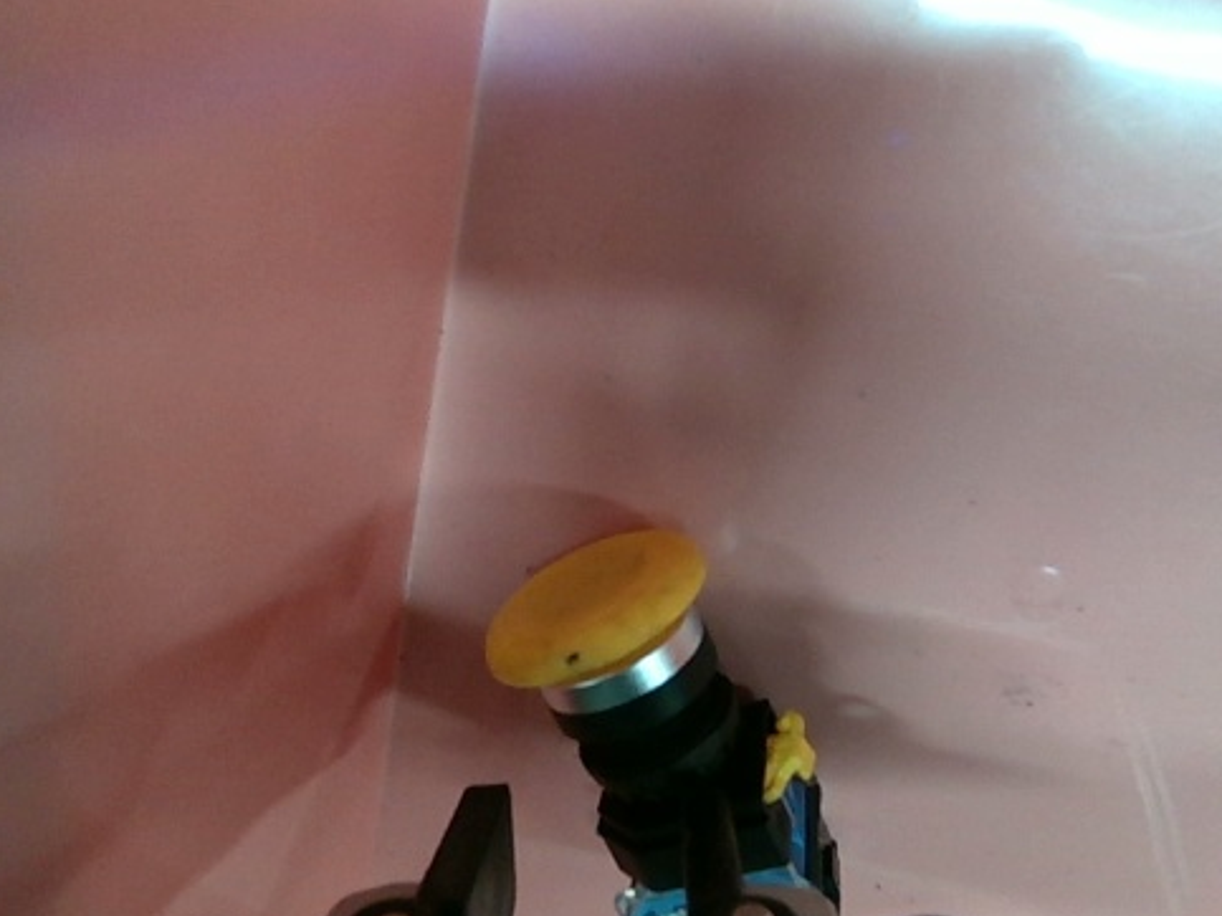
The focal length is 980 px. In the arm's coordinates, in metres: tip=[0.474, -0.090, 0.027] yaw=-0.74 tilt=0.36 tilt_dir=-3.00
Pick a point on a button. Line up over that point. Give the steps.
Button: pixel (641, 689)
Spot straight below the gripper: (600, 834)
Error right in the image ≈ 0.008 m
Error up in the image ≈ 0.030 m
Image right, in the arm's axes = (cos(yaw), sin(yaw)) = (cos(-0.74), sin(-0.74)) = (0.738, -0.674)
Image up, in the arm's axes = (-sin(yaw), cos(yaw)) = (0.674, 0.738)
Move = error right × image right + error up × image up = 0.008 × (0.738, -0.674) + 0.030 × (0.674, 0.738) = (0.026, 0.017) m
New position = tip + move = (0.474, -0.090) + (0.026, 0.017) = (0.500, -0.073) m
Length of the move = √(0.026² + 0.017²) = 0.031 m
Lined up before moving (within 0.02 m)? 0.031 ≥ 0.02, so no
